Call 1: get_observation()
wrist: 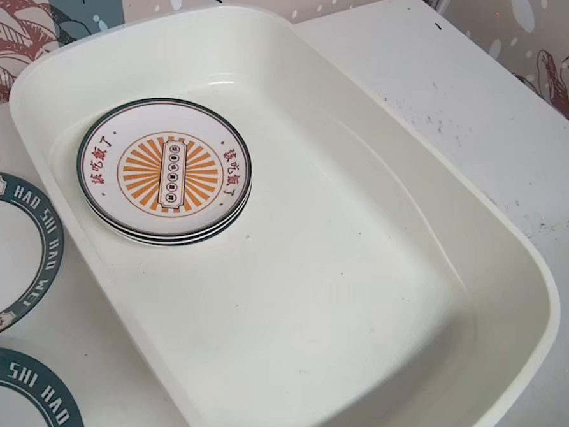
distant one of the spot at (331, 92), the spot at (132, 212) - the spot at (331, 92)
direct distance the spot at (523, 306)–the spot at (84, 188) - 40 centimetres
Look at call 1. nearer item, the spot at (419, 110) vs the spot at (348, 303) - the spot at (348, 303)
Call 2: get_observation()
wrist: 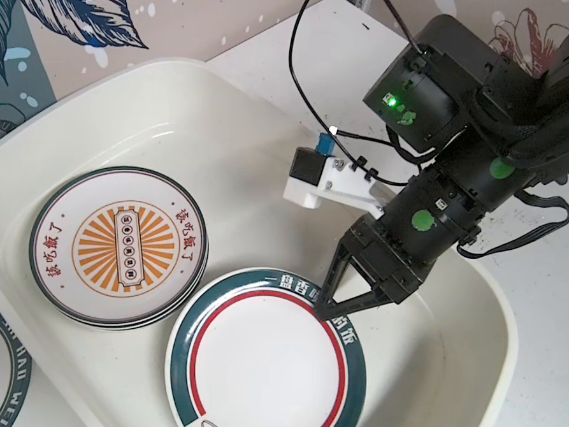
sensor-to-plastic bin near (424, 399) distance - 42 centimetres
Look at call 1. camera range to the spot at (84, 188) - 40 centimetres
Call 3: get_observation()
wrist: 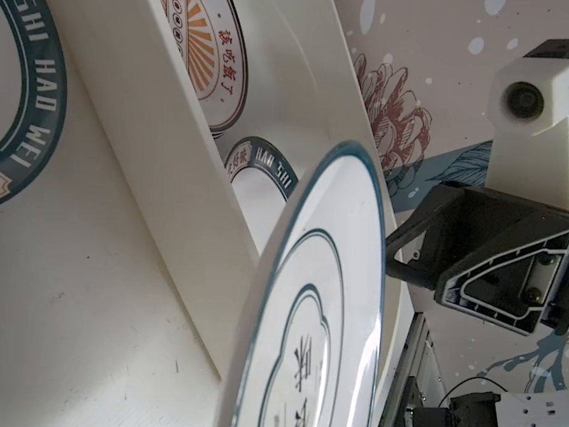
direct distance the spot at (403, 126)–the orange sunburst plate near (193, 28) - 61 centimetres
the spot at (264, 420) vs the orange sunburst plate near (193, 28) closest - the spot at (264, 420)
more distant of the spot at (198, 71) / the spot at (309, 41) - the spot at (309, 41)
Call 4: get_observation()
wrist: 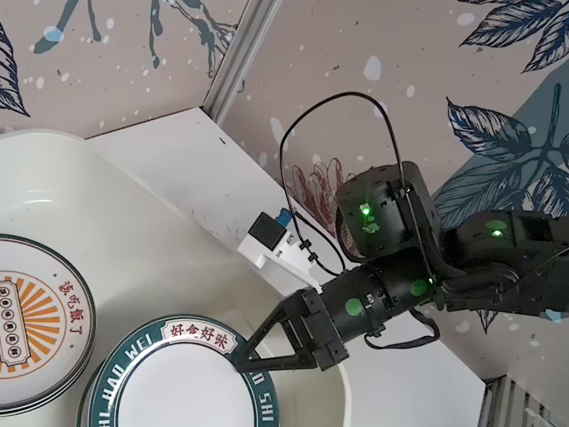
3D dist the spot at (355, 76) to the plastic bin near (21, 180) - 55 centimetres
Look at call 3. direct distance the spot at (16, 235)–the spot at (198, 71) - 22 centimetres
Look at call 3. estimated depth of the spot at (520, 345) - 94 centimetres
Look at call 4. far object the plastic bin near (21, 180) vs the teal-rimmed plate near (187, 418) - the plastic bin
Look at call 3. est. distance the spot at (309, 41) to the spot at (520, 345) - 75 centimetres
